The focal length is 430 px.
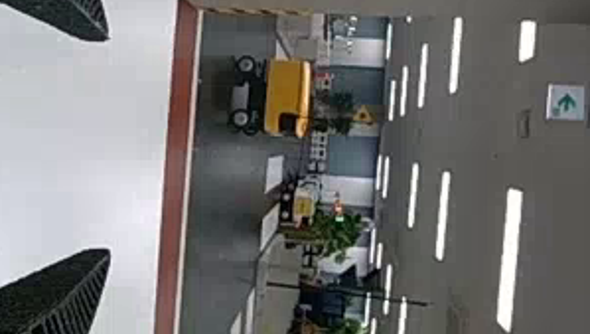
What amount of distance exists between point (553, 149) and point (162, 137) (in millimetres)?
3554

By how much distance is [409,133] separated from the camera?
10.097 metres

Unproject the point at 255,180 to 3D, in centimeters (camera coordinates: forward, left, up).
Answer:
(609.7, 57.0, -19.1)

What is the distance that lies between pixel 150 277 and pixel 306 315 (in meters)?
13.830

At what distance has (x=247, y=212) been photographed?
561.9 cm

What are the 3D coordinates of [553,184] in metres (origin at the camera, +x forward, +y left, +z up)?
(3.377, -1.983, -0.133)

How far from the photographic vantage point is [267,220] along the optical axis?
24.481ft

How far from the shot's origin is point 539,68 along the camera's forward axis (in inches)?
146.40

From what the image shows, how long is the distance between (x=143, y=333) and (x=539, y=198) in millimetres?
3734

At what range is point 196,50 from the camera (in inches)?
121.43

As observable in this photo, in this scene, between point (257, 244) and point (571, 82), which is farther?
point (257, 244)

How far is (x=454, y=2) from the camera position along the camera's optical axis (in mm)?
2472

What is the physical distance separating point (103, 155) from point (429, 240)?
7.524 metres

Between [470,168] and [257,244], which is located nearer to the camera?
[470,168]

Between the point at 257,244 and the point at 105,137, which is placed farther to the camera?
the point at 257,244

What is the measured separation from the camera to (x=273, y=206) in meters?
8.066

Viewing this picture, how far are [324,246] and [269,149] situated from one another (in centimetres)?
329.6

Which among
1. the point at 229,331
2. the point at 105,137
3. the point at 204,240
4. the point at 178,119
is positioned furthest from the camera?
the point at 229,331

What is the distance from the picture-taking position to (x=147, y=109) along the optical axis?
55.2cm

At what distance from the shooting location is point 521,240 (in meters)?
3.874

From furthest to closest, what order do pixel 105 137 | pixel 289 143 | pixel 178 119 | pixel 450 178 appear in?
pixel 289 143
pixel 450 178
pixel 178 119
pixel 105 137

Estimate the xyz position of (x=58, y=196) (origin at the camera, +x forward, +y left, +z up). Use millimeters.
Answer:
(396, 224, -28)

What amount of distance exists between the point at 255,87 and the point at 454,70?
352.0 centimetres
